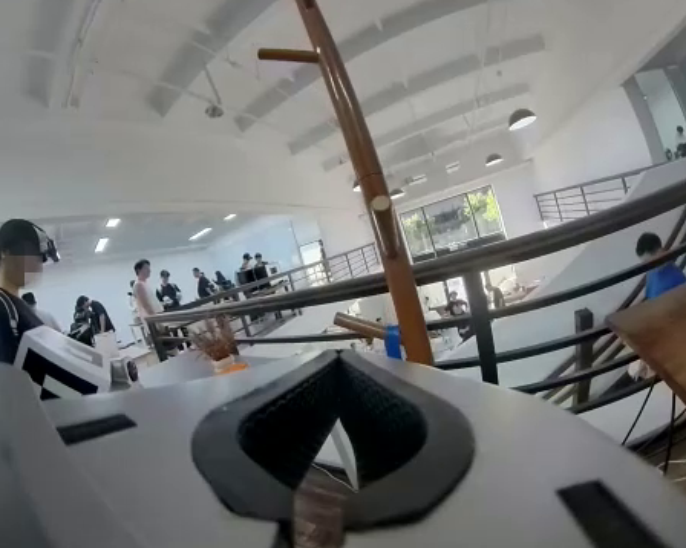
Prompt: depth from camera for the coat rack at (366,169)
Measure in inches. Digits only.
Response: 9.7

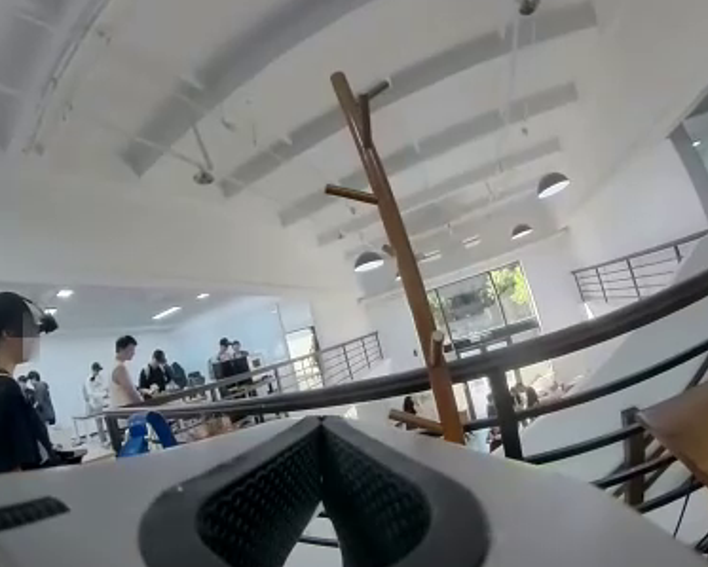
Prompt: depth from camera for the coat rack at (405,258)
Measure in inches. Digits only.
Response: 18.3

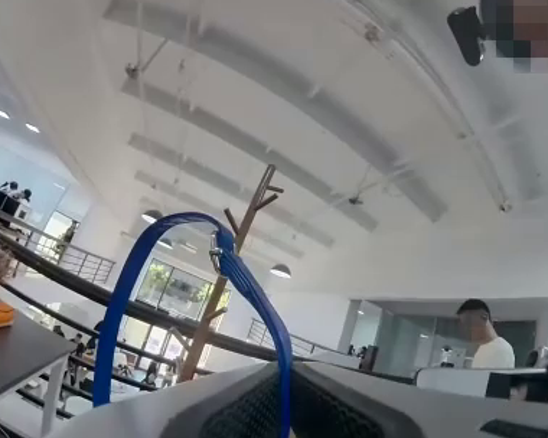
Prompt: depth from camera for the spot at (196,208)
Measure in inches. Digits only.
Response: 235.8

